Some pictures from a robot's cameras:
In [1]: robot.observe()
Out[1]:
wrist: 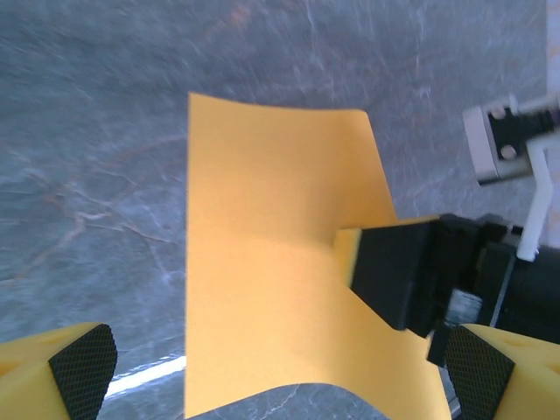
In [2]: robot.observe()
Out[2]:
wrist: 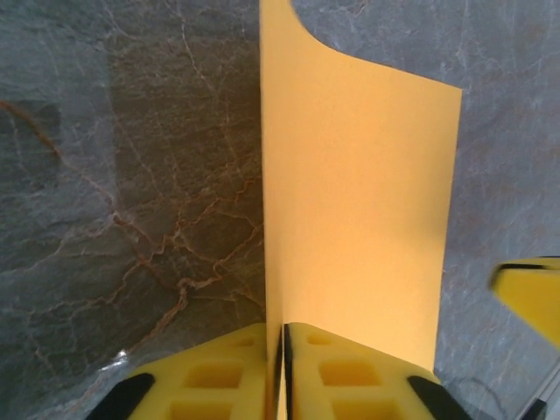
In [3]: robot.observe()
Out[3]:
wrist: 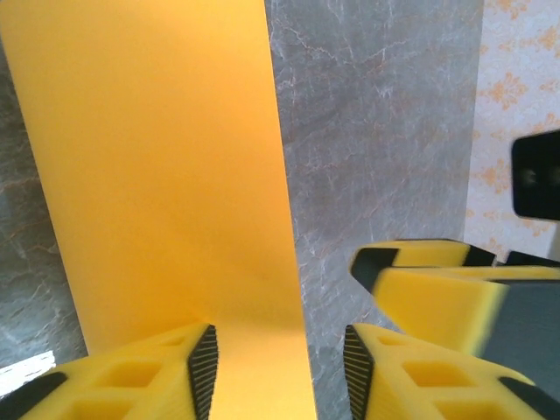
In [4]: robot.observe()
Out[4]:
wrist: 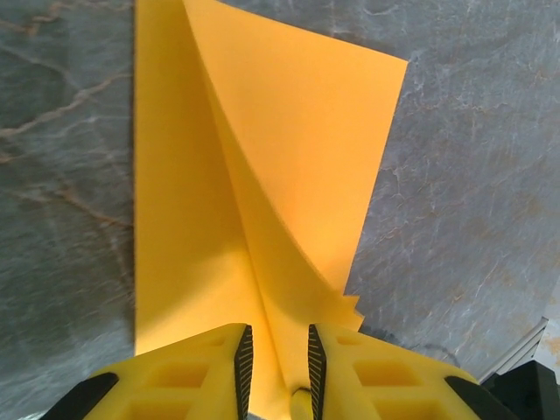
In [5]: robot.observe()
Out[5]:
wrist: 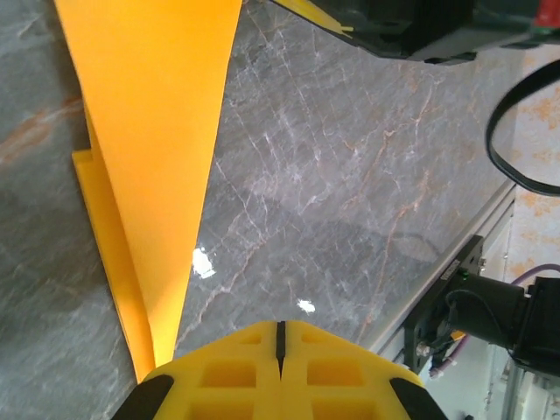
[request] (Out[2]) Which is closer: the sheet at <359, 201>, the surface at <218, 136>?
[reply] The surface at <218, 136> is nearer.
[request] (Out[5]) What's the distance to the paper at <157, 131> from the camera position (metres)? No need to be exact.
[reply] 0.10 metres, roughly.
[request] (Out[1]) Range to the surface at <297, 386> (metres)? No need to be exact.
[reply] 0.25 metres.
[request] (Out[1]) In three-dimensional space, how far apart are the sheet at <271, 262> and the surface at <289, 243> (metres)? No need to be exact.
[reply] It comes to 0.02 metres.
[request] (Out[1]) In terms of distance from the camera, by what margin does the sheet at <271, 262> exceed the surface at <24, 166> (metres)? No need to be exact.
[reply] Something like 0.08 metres.
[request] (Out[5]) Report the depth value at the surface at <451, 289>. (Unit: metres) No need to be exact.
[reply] That's 0.34 metres.
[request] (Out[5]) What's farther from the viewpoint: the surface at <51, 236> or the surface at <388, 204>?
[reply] My answer is the surface at <388, 204>.
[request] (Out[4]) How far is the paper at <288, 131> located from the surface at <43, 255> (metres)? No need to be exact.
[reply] Around 0.07 metres.
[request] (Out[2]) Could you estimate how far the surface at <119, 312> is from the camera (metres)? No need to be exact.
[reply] Maybe 0.09 metres.
